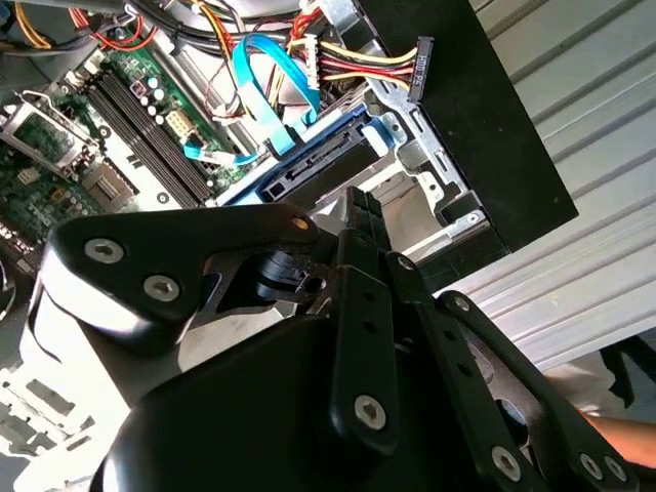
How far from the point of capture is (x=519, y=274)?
1.309 ft

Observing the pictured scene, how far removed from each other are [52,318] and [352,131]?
16.0cm

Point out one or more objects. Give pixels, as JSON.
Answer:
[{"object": "blue data cable", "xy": [242, 71]}]

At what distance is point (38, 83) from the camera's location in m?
0.336

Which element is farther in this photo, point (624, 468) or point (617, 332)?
point (617, 332)

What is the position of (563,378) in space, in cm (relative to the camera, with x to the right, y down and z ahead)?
(43.8, 25.0, 74.4)

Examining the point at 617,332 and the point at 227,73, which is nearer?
the point at 227,73

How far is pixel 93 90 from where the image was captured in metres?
0.333

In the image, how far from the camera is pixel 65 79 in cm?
32.4

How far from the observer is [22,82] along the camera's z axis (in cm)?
32.3

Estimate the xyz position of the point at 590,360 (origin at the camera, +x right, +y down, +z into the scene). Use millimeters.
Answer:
(477, 210, 724)

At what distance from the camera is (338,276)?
100mm

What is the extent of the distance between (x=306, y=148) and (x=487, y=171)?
3.52 inches

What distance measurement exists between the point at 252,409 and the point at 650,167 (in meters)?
0.411

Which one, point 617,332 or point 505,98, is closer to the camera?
point 505,98

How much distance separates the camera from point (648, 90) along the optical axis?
31.8 centimetres

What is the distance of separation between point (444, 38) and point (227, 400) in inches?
6.25

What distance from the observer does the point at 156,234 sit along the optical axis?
0.279 feet
